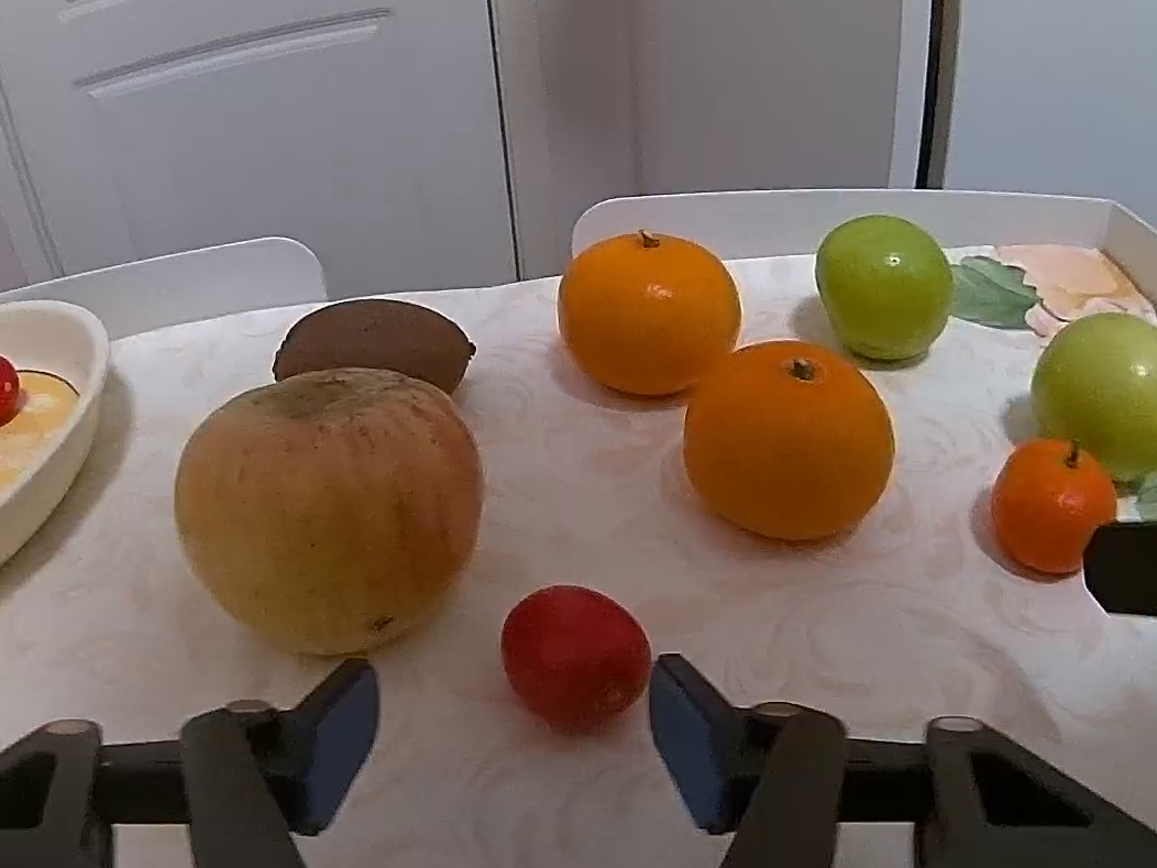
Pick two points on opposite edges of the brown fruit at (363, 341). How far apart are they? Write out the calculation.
Physical size ≈ 6.3 cm
Edge pixels: (286, 336), (475, 350)
Apparent size = √((475 − 286)² + (350 − 336)²) = 190 px
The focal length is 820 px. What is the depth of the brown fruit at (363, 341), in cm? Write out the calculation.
Depth = focal length × physical size / apparent size = 820 × 6.3 / 190 = 27.2 cm
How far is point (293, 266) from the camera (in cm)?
32.1
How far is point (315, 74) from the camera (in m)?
1.020
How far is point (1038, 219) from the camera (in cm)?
31.0
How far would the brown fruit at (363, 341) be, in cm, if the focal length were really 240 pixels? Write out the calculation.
Depth = focal length × physical size / apparent size = 240 × 6.3 / 190 = 8.0 cm
